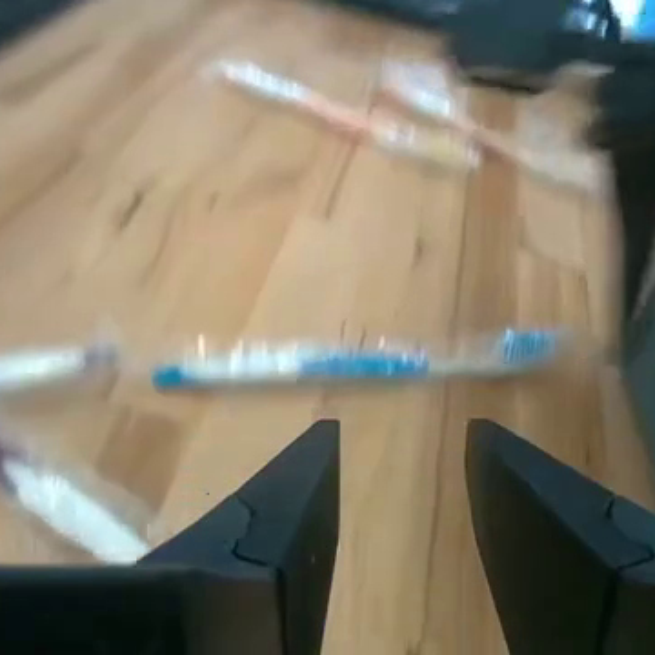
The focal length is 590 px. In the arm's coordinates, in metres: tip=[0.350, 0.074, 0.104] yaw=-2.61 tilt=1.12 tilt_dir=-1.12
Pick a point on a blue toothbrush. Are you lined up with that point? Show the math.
Blue toothbrush: pixel (355, 361)
Spot straight below the gripper: (329, 635)
Gap right in the image: about 0.007 m
Gap up in the image: about 0.115 m
Image right, in the arm's axes = (cos(yaw), sin(yaw)) = (cos(-2.61), sin(-2.61)) = (-0.862, -0.507)
Image up, in the arm's axes = (-sin(yaw), cos(yaw)) = (0.507, -0.862)
Move = gap right * image right + gap up * image up = 0.007 * (-0.862, -0.507) + 0.115 * (0.507, -0.862) = (0.052, -0.103) m
Target = tip + move = (0.350, 0.074) + (0.052, -0.103) = (0.402, -0.029) m
Length of the move = sqrt(0.052^2 + (-0.103)^2) = 0.115 m
Lined up (within 0.02 m)? 0.115 >= 0.02, so no
